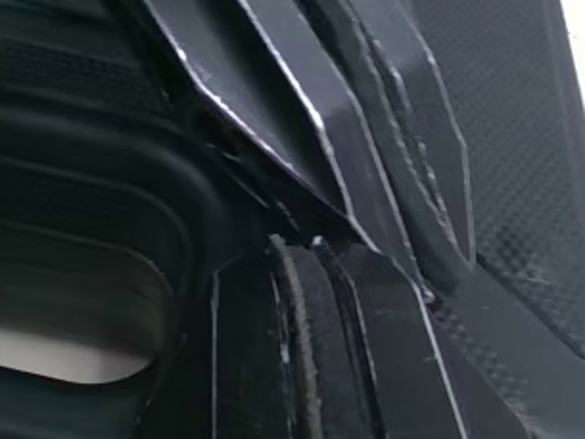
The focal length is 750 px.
(1) How far back from the lens is point (330, 173)?
Solution: 0.089m or so.
(2) If you measured straight from point (373, 332) to point (455, 158) with a ruler, what would you get?
Solution: Close to 0.037m.
(3) Give me the depth of point (373, 332).
Solution: The camera is 0.070m from point (373, 332).
(4) Please report the distance between the lens and point (440, 169).
Solution: Maybe 0.097m.
(5) Relative to point (455, 158), how far back does point (522, 207) sit?
Solution: Roughly 0.025m.
(6) Estimate, in the real 3D scene, the distance from point (522, 207) to point (440, 169).
Solution: Straight line: 0.032m.
